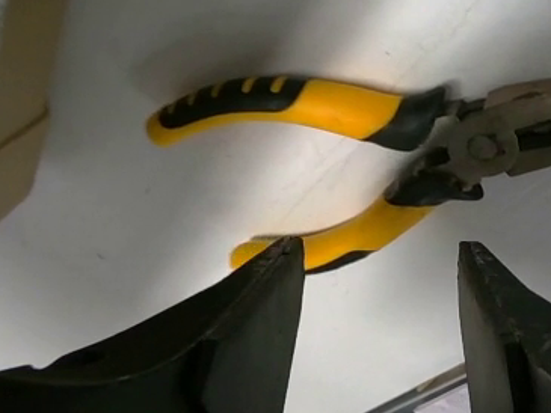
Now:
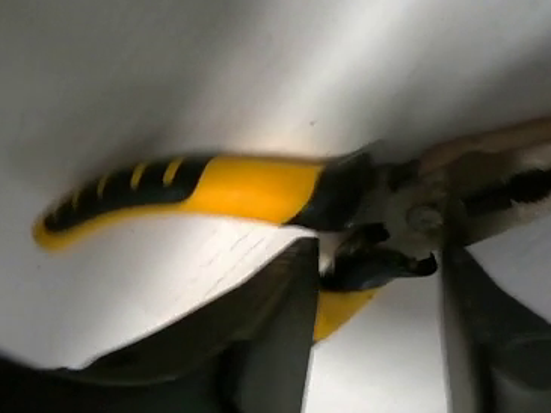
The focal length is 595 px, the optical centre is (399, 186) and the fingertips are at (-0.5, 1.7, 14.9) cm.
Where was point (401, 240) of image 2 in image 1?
[459, 165]
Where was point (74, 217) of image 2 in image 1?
[188, 115]
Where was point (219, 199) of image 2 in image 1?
[314, 114]
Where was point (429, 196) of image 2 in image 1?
[489, 129]
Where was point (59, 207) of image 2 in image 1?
[175, 106]
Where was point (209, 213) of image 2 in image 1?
[305, 124]
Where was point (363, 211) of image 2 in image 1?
[433, 135]
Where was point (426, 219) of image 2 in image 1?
[484, 148]
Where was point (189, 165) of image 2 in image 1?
[290, 82]
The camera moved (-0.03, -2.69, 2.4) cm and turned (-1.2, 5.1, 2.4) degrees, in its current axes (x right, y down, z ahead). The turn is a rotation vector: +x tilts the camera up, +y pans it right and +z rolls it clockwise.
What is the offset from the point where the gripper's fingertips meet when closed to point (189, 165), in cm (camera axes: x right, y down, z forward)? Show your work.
Same point in image 1: (290, 82)
Lens distortion: small
Without the rotation = (290, 82) rotated by (1.2, -5.1, -2.4) degrees = (229, 73)
Parallax in y = 73 − 165 = -92 px
Pixels from centre = 73 − 186 = -113 px
Depth = (focal length × move down − pixels from centre × move ahead) / parallax = (595 × (-2.69) − (-113) × 2.4) / (-92) = (-1600.55 − (-271.2)) / (-92) = -1329.35 / (-92) = 14.4 cm
Right of the camera = (x − centre x) × depth / focal length = (189 − 399) × 14.4 / 595 = -5.1 cm
Down from the camera = (y − centre y) × depth / focal length = (165 − 186) × 14.4 / 595 = -0.5 cm
From the fingertips = (right, down, depth) − fingertips = (-5.1, -0.5, 14.4) − (-0.5, 1.7, 14.9) = (-4.6, -2.2, -0.5) cm
Between the fingers? maybe
